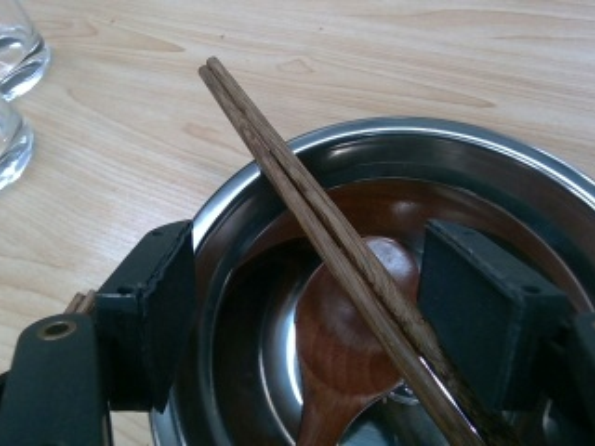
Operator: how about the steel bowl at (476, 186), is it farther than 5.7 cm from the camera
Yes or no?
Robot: Yes.
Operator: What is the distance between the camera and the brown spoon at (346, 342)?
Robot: 12.5 cm.
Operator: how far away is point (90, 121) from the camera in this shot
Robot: 22.3 cm.
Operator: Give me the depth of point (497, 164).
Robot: 12.7 cm.
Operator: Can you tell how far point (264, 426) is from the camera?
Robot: 12.2 cm.
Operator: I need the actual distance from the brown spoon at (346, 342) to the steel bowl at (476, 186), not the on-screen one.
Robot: 6.5 cm.
